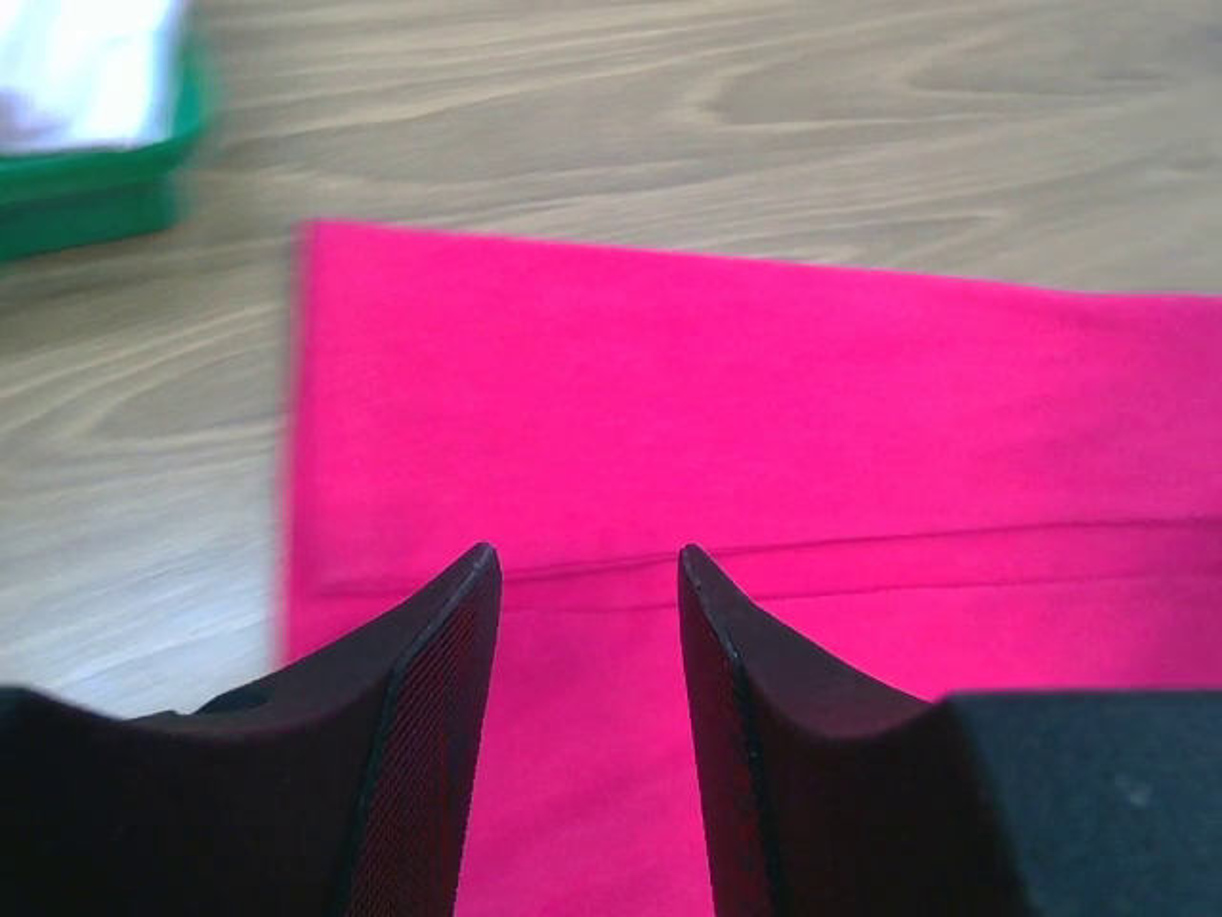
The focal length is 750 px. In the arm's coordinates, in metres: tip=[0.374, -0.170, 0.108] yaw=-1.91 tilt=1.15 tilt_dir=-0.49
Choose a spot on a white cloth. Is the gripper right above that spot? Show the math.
White cloth: pixel (86, 65)
Going straight down, the gripper lands at: (503, 598)
Offset right in the picture ≈ -0.102 m
Offset up in the picture ≈ 0.096 m
Picture right, in the arm's axes = (cos(yaw), sin(yaw)) = (cos(-1.91), sin(-1.91)) = (-0.333, -0.943)
Picture up, in the arm's axes = (-sin(yaw), cos(yaw)) = (0.943, -0.333)
Move = offset right * picture right + offset up * picture up = -0.102 * (-0.333, -0.943) + 0.096 * (0.943, -0.333) = (0.124, 0.064) m
Goal = tip + move = (0.374, -0.170) + (0.124, 0.064) = (0.498, -0.106) m
Length of the move = sqrt(0.124^2 + 0.064^2) = 0.140 m
Lined up (within 0.02 m)? 0.140 >= 0.02, so no
